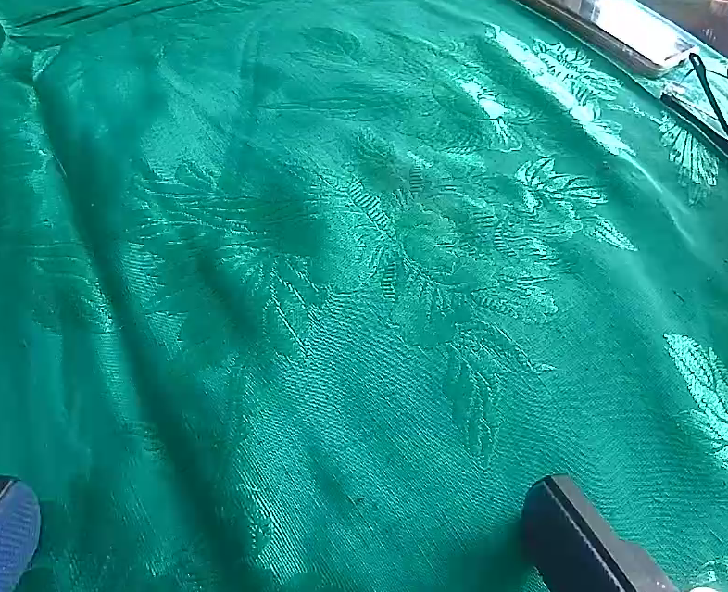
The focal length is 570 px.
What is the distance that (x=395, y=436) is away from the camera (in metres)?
0.12

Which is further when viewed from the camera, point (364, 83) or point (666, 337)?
point (364, 83)

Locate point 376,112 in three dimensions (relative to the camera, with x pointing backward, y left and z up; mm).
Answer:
(-195, -6, 65)

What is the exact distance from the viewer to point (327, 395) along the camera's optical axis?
126 mm

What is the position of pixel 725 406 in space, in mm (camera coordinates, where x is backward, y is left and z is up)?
(-135, -103, -29)

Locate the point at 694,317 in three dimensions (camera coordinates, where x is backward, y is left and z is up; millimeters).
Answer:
(-154, -102, -5)

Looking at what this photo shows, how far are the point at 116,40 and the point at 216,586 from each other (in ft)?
0.74

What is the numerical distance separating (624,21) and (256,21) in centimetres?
20.6

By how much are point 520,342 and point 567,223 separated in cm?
5.2

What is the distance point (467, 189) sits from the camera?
0.17m

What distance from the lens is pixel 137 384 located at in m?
0.12

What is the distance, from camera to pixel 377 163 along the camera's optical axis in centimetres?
17.7

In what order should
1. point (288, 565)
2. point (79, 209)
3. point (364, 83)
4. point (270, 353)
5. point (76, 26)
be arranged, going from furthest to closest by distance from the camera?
point (76, 26) > point (364, 83) > point (79, 209) > point (270, 353) > point (288, 565)

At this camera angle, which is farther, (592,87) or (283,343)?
(592,87)

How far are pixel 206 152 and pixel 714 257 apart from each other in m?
0.18

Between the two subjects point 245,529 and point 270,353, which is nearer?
point 245,529

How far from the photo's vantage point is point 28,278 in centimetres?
13.6

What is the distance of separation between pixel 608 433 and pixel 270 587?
0.280ft

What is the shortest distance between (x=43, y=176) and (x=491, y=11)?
0.760 ft

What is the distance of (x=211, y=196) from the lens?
0.527ft

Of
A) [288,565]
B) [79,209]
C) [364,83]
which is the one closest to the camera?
[288,565]

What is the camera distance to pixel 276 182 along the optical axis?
167mm

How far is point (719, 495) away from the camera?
119mm
